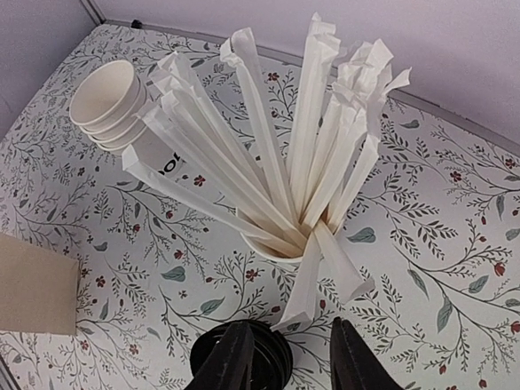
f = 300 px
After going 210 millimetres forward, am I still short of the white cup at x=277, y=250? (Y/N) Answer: N
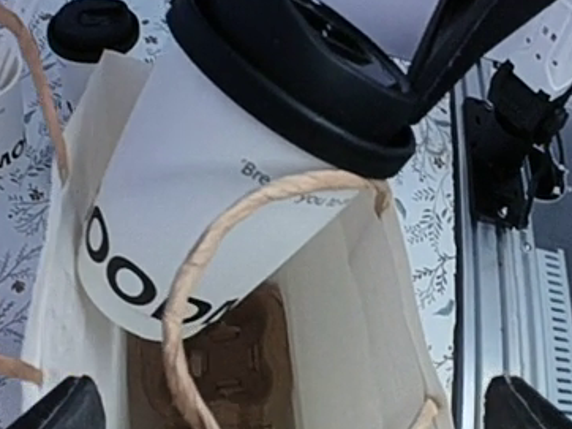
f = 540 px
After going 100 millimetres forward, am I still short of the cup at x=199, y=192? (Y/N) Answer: N
